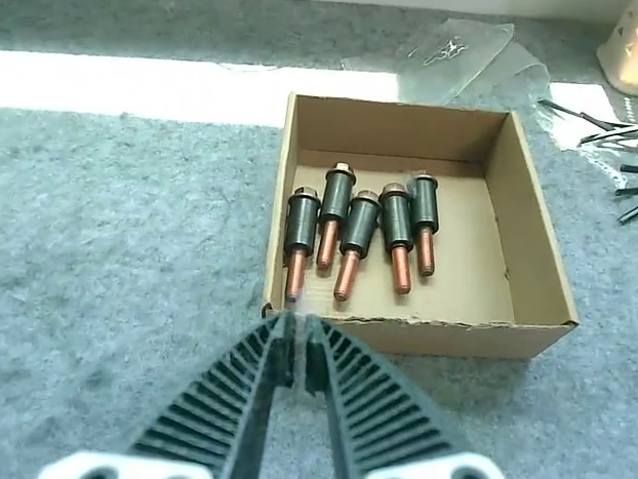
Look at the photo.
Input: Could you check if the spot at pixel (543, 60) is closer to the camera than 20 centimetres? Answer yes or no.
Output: No
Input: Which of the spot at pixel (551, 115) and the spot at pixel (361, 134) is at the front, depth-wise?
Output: The spot at pixel (361, 134)
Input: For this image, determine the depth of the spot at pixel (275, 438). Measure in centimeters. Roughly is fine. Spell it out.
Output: Twenty-three centimetres
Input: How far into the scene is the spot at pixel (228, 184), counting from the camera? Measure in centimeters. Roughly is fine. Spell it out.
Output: Thirty-two centimetres
